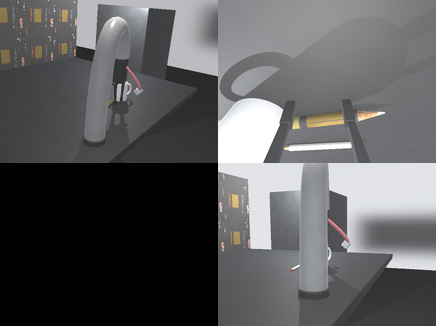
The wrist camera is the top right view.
- Estimate depth: the marker seen at (x=330, y=118). [mm]
= 154
- How far would I have to move to get from the marker seen at (x=330, y=118) to the mug seen at (x=248, y=131) in a straight line? [mm]
= 89
- Distance of point (x=432, y=36) from the lens? [mm]
= 102
- what is distance of point (x=382, y=19) to the camera
[mm]
= 94
- i need the depth for point (x=235, y=7)
[mm]
= 90
- between the pencil seen at (x=319, y=146) and the mug seen at (x=248, y=131) which is further from camera
= pencil
